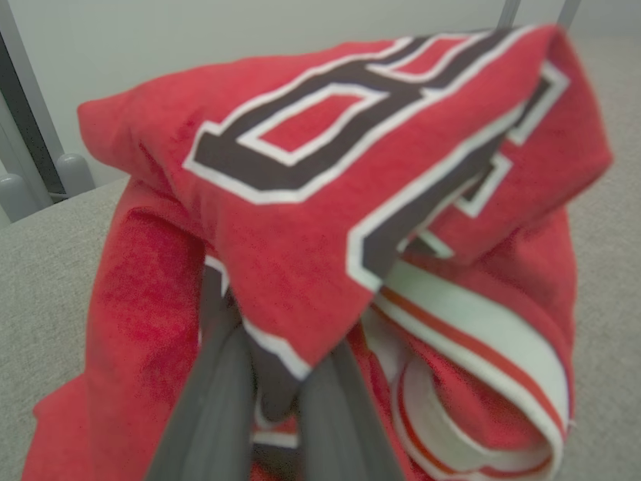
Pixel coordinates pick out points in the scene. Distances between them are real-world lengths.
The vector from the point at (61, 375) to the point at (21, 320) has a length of 4.6 centimeters.
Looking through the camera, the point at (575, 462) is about 13.5 centimeters away.
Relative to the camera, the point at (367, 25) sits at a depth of 68.9 centimeters.
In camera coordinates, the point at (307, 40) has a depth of 62.2 centimeters.
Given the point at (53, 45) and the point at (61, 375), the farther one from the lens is the point at (53, 45).
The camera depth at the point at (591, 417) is 14.7 centimeters.
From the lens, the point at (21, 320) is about 16.8 centimeters away.
